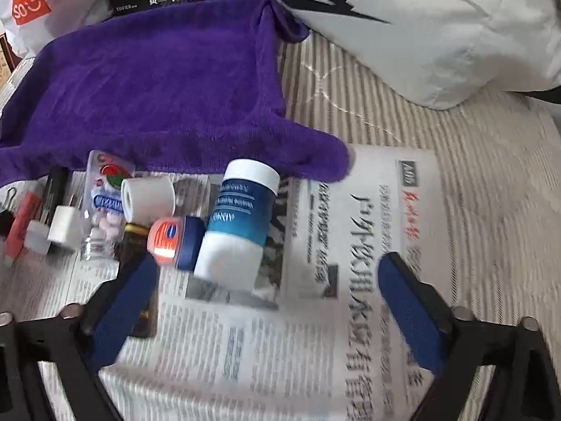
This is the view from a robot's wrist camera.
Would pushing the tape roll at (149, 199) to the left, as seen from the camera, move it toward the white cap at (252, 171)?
No
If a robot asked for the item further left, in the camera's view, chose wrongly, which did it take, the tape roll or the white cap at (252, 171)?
The white cap
